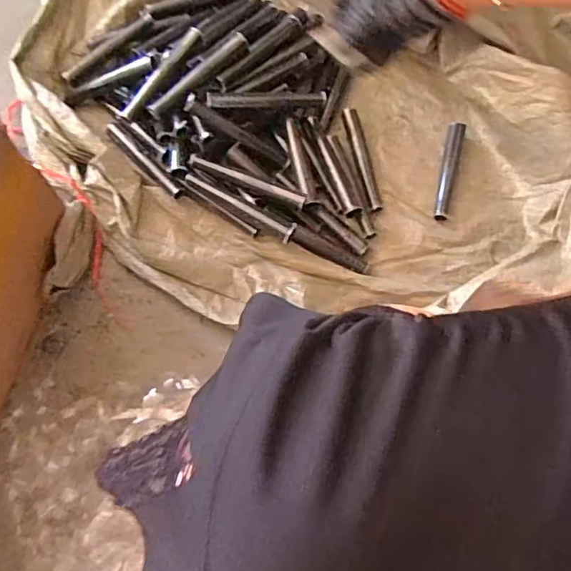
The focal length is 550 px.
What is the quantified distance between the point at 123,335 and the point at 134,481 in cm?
45.0

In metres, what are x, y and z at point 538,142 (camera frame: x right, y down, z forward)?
(0.320, -0.182, 0.706)

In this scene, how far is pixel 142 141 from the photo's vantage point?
72.3cm

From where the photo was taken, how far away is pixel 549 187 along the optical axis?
70.9cm

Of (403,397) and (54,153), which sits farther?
(54,153)

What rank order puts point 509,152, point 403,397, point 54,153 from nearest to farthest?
1. point 403,397
2. point 54,153
3. point 509,152

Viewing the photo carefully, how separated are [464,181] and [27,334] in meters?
0.576

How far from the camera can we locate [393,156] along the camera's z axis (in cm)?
74.6

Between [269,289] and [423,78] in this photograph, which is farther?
[423,78]

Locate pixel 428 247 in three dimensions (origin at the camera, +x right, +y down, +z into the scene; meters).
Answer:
(0.180, -0.048, 0.705)

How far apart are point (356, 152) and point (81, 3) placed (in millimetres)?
458

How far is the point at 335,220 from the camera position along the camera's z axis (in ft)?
2.319

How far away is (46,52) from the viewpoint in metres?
0.729

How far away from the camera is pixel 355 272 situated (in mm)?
677

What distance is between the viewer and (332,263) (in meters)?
0.676

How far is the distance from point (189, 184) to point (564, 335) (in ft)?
1.731

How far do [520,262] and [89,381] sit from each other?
19.92 inches

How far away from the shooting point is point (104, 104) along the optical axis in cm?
73.8

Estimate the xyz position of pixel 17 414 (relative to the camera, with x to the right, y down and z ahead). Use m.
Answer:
(-0.298, 0.143, 0.609)

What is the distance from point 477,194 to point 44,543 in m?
0.646

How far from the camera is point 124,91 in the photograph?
0.726 m

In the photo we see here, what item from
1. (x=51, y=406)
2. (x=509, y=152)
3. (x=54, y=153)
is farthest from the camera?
(x=509, y=152)

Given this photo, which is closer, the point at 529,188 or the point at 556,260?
the point at 556,260
